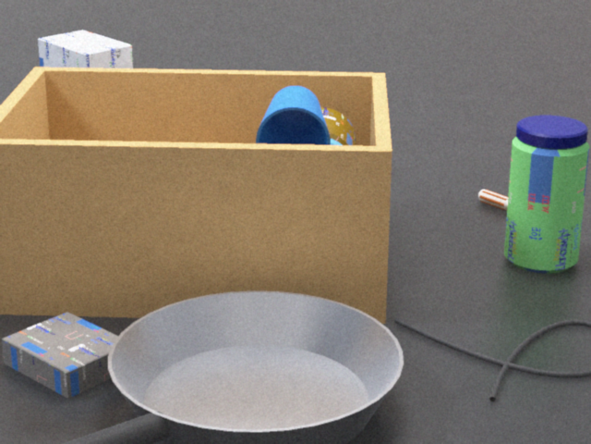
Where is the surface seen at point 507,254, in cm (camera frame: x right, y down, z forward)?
(21.9, 3.4, 130.2)

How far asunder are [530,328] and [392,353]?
0.190m

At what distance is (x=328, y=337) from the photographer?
43.72 inches

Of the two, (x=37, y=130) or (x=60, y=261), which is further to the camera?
(x=37, y=130)

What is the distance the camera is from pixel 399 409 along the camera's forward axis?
3.389 feet

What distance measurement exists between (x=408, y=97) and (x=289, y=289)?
2.495ft

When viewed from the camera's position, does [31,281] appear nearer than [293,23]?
Yes

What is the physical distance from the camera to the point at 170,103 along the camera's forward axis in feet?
4.468

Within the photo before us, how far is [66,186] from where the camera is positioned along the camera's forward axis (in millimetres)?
1138

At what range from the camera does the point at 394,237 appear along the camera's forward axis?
1.370m

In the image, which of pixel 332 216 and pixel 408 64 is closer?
pixel 332 216

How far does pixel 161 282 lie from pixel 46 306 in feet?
0.370

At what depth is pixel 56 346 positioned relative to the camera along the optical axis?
1.077m

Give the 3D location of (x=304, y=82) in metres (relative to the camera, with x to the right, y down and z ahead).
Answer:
(0.009, -0.149, 1.347)

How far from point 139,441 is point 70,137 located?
0.549 meters

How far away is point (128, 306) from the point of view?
118.1cm

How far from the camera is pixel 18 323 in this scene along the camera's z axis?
1.173 m
